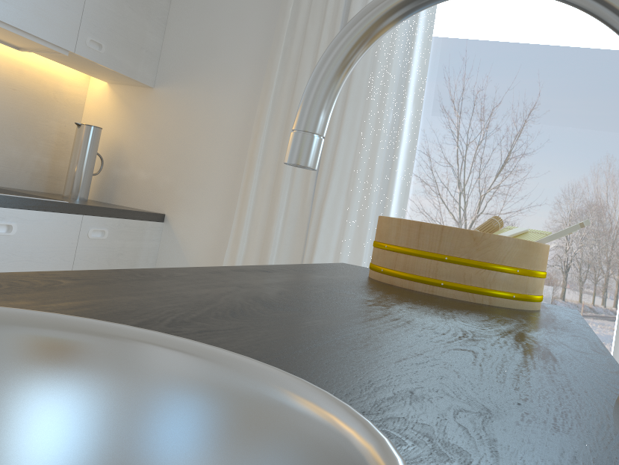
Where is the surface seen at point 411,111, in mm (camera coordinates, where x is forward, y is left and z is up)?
(2766, -431, 514)

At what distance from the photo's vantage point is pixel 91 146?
10.2 feet

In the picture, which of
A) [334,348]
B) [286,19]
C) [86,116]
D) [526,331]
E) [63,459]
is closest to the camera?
[63,459]

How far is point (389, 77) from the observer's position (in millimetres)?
2751

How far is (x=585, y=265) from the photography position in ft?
8.72

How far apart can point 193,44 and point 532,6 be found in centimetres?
158

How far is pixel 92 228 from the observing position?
2.69 m

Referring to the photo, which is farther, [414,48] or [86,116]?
[86,116]

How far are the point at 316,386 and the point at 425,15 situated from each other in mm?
2589

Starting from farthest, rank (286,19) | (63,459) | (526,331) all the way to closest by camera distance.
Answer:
(286,19) > (526,331) > (63,459)

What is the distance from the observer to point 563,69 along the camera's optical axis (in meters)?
2.70

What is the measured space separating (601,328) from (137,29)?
239 centimetres

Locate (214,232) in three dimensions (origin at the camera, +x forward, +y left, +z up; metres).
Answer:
(3.09, 0.44, 0.00)

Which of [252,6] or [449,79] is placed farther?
[252,6]

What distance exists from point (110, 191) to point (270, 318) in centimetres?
279

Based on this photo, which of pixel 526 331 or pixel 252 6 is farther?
pixel 252 6

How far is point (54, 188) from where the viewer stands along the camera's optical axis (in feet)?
10.8

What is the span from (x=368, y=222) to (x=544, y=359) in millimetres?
2023

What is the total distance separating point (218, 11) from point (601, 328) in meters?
2.21

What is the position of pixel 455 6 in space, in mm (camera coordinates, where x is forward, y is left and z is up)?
(2856, -651, 1002)

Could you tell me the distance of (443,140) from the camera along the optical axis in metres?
2.85

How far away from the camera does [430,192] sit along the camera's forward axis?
2.87m

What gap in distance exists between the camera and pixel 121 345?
49 cm
